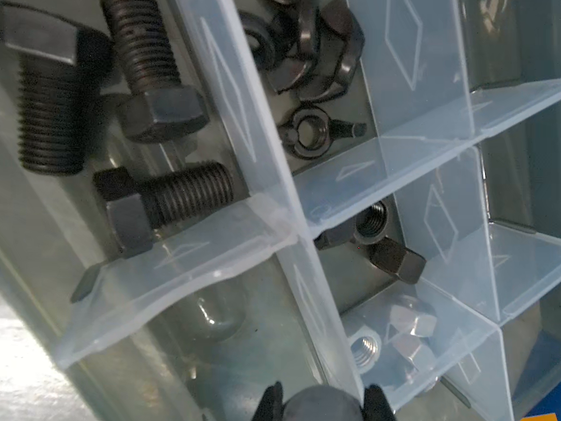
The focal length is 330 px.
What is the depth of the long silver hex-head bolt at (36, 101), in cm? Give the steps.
True size ≈ 3.9 cm
Edge pixels: (19, 161), (61, 17)
Apparent size = sqrt((61 - 19)^2 + (161 - 17)^2) = 150 px
Distance from the camera = focal length * true size / apparent size = 330 * 3.9 / 150 = 8.6 cm
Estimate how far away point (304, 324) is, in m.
0.158
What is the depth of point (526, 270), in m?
0.151
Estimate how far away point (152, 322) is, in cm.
13.0
